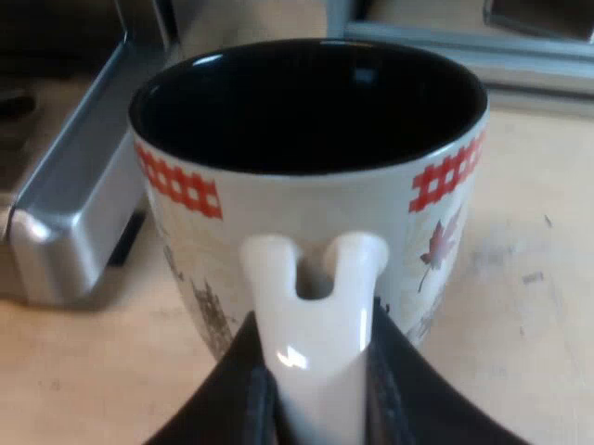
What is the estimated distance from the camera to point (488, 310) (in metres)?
0.26

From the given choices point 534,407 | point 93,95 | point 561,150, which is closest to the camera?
point 534,407

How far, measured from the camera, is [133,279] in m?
0.27

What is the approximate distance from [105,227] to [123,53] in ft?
0.33

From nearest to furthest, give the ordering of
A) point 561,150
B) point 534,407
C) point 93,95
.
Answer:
point 534,407 < point 93,95 < point 561,150

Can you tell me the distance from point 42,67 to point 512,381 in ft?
0.86

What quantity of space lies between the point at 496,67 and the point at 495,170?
0.198 feet

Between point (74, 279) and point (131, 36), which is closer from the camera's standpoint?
point (74, 279)

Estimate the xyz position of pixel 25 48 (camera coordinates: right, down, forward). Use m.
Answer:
(-0.144, -0.094, 0.293)

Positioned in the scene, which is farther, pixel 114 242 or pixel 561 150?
pixel 561 150

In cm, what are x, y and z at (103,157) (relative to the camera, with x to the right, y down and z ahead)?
(-8.8, -3.3, 24.8)

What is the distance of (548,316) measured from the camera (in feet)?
0.83

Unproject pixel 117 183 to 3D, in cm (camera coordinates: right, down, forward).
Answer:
(-8.3, -2.2, 25.1)

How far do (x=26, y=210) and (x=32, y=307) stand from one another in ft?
0.20

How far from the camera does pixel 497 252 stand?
0.906ft

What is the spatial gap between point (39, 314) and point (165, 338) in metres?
0.06

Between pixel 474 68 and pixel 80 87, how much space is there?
0.21 m

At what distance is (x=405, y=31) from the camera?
1.133ft

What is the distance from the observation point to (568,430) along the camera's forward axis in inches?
8.73

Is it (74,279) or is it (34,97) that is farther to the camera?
(34,97)

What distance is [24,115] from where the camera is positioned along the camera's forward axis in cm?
26.1

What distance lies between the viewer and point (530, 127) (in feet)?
1.09

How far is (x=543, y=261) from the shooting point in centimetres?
27.2
